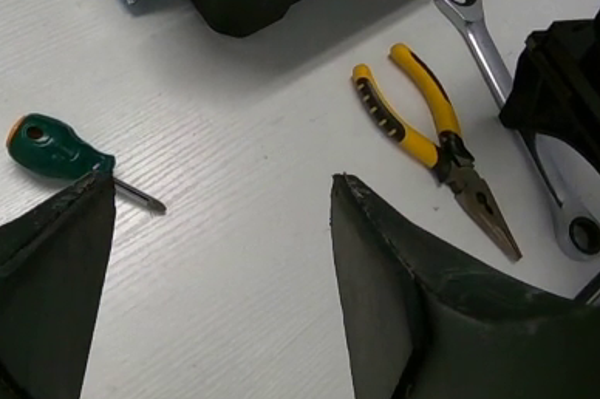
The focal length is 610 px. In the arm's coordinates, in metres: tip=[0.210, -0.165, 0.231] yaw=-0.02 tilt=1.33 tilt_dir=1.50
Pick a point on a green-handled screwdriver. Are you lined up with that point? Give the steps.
Green-handled screwdriver: pixel (45, 144)
Where the gripper would land if lowered straight down: (148, 311)
Offset right in the image ≈ -0.066 m
Offset up in the image ≈ 0.083 m
Image right, in the arm's axes = (cos(yaw), sin(yaw)) = (cos(-0.02), sin(-0.02)) = (1.000, -0.020)
Image up, in the arm's axes = (-sin(yaw), cos(yaw)) = (0.020, 1.000)
Move = offset right × image right + offset up × image up = -0.066 × (1.000, -0.020) + 0.083 × (0.020, 1.000) = (-0.064, 0.084) m
New position = tip + move = (0.210, -0.165) + (-0.064, 0.084) = (0.146, -0.081) m
Length of the move = √((-0.064)² + 0.084²) = 0.106 m
Lined up (within 0.02 m)? 0.106 ≥ 0.02, so no
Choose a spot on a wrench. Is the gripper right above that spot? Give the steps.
Wrench: pixel (582, 237)
Where the gripper would land if lowered straight down: (148, 311)
Offset right in the image ≈ 0.294 m
Offset up in the image ≈ 0.058 m
Image right, in the arm's axes = (cos(yaw), sin(yaw)) = (cos(-0.02), sin(-0.02)) = (1.000, -0.020)
Image up, in the arm's axes = (-sin(yaw), cos(yaw)) = (0.020, 1.000)
Move = offset right × image right + offset up × image up = 0.294 × (1.000, -0.020) + 0.058 × (0.020, 1.000) = (0.295, 0.052) m
New position = tip + move = (0.210, -0.165) + (0.295, 0.052) = (0.505, -0.113) m
Length of the move = √(0.295² + 0.052²) = 0.300 m
Lined up (within 0.02 m)? 0.300 ≥ 0.02, so no
